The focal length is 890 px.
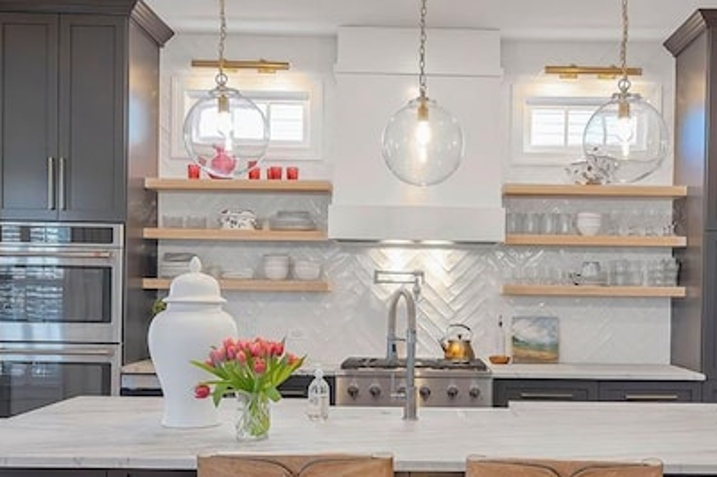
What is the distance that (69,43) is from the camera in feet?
16.4

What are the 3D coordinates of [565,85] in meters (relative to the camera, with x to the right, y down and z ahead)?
(1.29, -0.95, 5.49)

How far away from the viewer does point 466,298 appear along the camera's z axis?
5.47 metres

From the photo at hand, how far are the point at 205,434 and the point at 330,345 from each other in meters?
2.89

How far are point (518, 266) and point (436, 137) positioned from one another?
8.91ft

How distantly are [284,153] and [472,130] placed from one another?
1.19 meters

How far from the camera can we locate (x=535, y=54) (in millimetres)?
5509

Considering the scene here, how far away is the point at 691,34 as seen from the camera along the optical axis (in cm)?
502

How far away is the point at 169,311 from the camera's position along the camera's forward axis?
2756 mm

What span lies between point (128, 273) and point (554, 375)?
2.39 metres

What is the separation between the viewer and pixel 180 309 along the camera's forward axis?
8.98 ft

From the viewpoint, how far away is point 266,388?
2546 mm

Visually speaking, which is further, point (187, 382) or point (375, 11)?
point (375, 11)

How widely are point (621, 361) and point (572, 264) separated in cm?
67

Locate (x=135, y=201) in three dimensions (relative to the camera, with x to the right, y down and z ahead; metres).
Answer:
(-1.25, -0.20, 5.11)

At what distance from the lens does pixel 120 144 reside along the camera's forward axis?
4979mm

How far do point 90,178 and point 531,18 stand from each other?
2.60 m

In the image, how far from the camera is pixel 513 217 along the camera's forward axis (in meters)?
5.30

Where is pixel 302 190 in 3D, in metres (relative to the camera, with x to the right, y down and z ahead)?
(-0.33, -0.28, 5.35)

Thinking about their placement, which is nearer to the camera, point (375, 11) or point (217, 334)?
point (217, 334)
